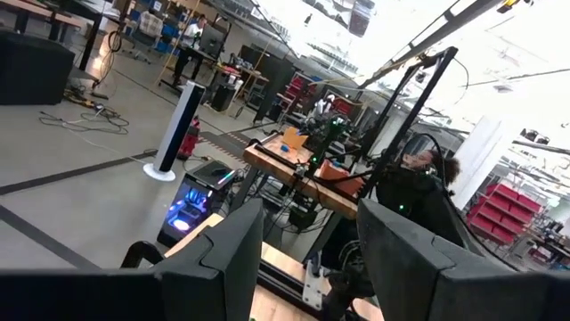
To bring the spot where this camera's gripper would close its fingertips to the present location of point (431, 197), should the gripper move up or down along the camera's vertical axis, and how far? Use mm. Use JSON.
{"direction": "down", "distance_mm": 50}

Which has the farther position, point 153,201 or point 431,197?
point 153,201

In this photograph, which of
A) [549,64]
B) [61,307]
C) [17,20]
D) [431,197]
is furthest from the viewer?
[549,64]

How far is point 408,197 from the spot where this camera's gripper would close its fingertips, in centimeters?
55.8

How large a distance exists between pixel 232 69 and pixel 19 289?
18.313 feet

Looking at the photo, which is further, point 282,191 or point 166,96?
point 166,96

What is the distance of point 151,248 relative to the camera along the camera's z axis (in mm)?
557

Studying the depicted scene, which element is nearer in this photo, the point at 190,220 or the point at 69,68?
the point at 190,220

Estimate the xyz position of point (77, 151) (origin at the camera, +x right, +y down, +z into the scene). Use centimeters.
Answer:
(-174.1, -9.7, 238.1)

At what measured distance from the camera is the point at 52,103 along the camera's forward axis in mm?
2837

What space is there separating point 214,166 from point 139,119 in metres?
2.164

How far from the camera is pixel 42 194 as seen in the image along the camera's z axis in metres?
1.778

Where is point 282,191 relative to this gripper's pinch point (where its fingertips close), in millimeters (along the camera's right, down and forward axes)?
(-53, 279, 2933)

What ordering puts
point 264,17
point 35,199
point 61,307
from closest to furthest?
point 61,307 < point 35,199 < point 264,17

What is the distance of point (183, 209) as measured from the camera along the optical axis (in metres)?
1.876

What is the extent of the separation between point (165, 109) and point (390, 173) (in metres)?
4.456

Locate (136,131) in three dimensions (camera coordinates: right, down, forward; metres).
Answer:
(-1.715, -0.357, 3.281)

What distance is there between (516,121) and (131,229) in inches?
201.28

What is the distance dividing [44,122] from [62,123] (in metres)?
0.154

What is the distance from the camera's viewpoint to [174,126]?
2.511m

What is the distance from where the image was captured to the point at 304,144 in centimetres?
249.5

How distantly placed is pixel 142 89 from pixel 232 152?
2125mm

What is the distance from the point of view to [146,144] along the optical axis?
3.117 meters

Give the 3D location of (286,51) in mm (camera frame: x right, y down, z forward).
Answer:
(-9, -1986, 5134)

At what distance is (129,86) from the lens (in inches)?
182.53

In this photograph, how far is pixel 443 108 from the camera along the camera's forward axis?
188.69 inches

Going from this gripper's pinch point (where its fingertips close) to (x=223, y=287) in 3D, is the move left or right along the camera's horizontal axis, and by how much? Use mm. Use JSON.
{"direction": "left", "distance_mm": 23}
